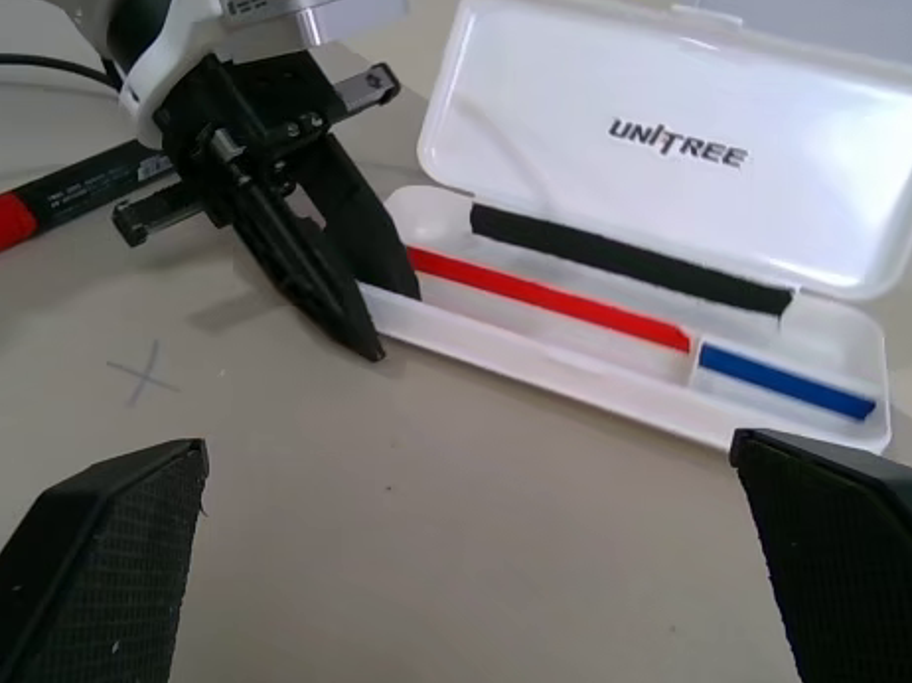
- In the camera's view, should the gripper head left or right to get from the lid to the faint pencilled cross?
- Left
- Along the image's horizontal, which way should someone push the faint pencilled cross to move it toward the lid, right or left?
- Right
